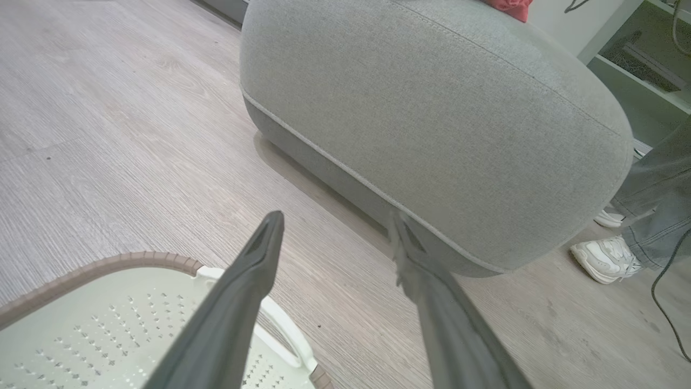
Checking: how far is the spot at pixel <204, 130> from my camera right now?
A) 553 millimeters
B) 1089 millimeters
A) 553 millimeters
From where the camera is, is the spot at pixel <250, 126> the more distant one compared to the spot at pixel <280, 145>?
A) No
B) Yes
B) Yes
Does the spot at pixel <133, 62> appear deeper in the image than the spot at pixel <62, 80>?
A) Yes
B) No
A) Yes
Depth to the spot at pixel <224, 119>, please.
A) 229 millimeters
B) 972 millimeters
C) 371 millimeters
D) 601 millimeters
D) 601 millimeters
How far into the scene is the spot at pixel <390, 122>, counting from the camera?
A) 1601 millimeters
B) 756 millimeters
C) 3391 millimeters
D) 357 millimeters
D) 357 millimeters
